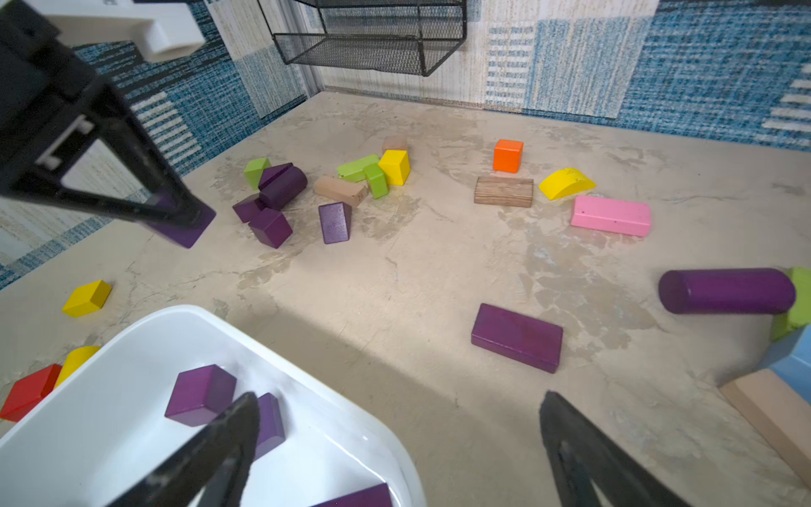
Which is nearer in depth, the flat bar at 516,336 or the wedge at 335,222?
the flat bar
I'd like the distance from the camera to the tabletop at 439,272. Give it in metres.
0.273 m
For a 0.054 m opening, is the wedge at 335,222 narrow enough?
yes
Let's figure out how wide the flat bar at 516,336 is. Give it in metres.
0.031 m
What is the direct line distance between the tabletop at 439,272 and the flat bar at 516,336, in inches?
3.5 in
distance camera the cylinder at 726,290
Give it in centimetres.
19.1 cm
